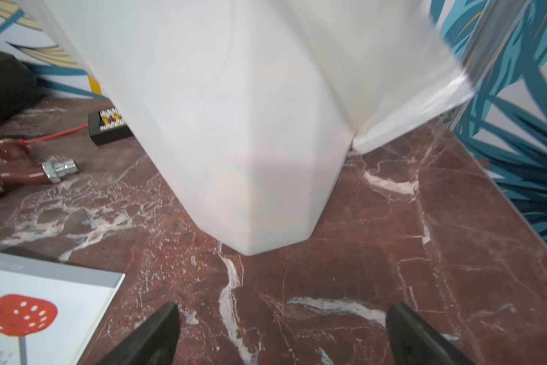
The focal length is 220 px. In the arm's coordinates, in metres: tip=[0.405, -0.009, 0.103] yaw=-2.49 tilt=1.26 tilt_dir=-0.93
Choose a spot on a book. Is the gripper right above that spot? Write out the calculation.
Book: at (45, 302)
Going straight down, the gripper lands at: (283, 356)
Gap right in the image ≈ -0.198 m
Gap up in the image ≈ 0.033 m
Image right, in the arm's axes = (cos(yaw), sin(yaw)) = (cos(-2.49), sin(-2.49)) = (-0.795, -0.606)
Image up, in the arm's axes = (-sin(yaw), cos(yaw)) = (0.606, -0.795)
Move = gap right · image right + gap up · image up = -0.198 · (-0.795, -0.606) + 0.033 · (0.606, -0.795) = (0.177, 0.094) m
New position = tip + move = (0.405, -0.009) + (0.177, 0.094) = (0.582, 0.085) m
Distance to move = √(0.177² + 0.094²) = 0.200 m
Lined up (within 0.02 m)? 0.200 ≥ 0.02, so no
